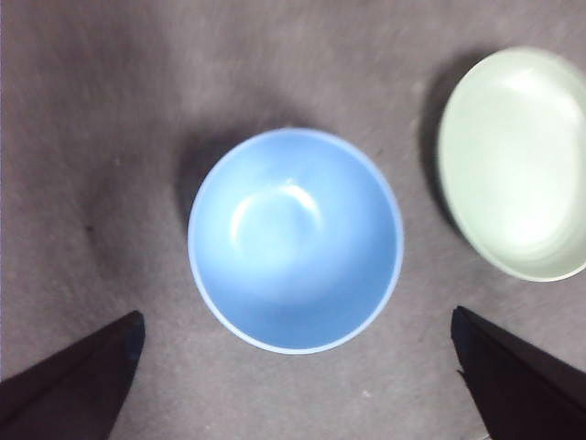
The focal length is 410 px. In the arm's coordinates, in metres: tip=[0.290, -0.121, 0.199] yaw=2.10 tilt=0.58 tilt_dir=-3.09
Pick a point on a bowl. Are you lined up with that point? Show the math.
Bowl: pixel (295, 238)
Where the gripper would land: (235, 302)
Gap right in the picture: about 0.047 m
Gap up in the picture: about 0.044 m
Picture right, in the arm's axes = (cos(yaw), sin(yaw)) = (cos(2.10), sin(2.10)) = (-0.505, 0.863)
Picture up, in the arm's axes = (-sin(yaw), cos(yaw)) = (-0.863, -0.505)
Move = gap right * picture right + gap up * picture up = 0.047 * (-0.505, 0.863) + 0.044 * (-0.863, -0.505) = (-0.062, 0.018) m
Target = tip + move = (0.290, -0.121) + (-0.062, 0.018) = (0.228, -0.103) m
Length of the move = sqrt((-0.062)^2 + 0.018^2) = 0.065 m
Lined up (within 0.02 m)? 0.065 >= 0.02, so no
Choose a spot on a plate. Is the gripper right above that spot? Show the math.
Plate: pixel (517, 160)
Where the gripper would land: (235, 302)
Gap right in the picture: about 0.254 m
Gap up in the picture: about 0.120 m
Picture right, in the arm's axes = (cos(yaw), sin(yaw)) = (cos(2.10), sin(2.10)) = (-0.505, 0.863)
Picture up, in the arm's axes = (-sin(yaw), cos(yaw)) = (-0.863, -0.505)
Move = gap right * picture right + gap up * picture up = 0.254 * (-0.505, 0.863) + 0.120 * (-0.863, -0.505) = (-0.232, 0.159) m
Target = tip + move = (0.290, -0.121) + (-0.232, 0.159) = (0.058, 0.038) m
Length of the move = sqrt((-0.232)^2 + 0.159^2) = 0.281 m
Lined up (within 0.02 m)? 0.281 >= 0.02, so no
